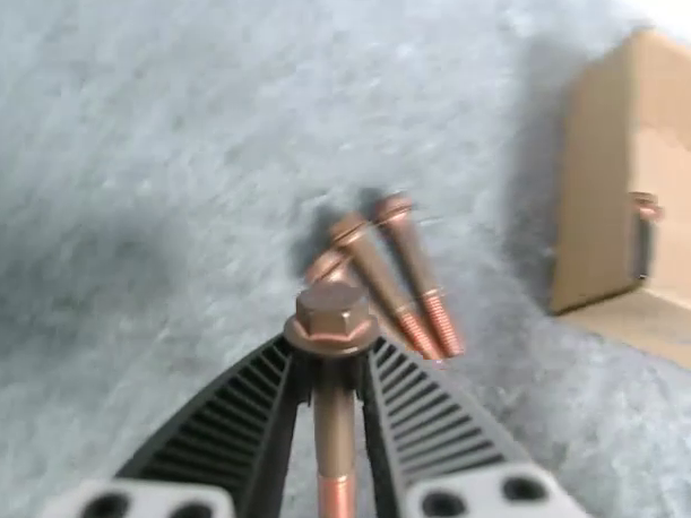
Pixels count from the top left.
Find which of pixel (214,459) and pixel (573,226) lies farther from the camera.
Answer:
pixel (573,226)
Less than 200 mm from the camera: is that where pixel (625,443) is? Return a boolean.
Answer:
false
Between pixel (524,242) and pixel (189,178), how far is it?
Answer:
165 mm
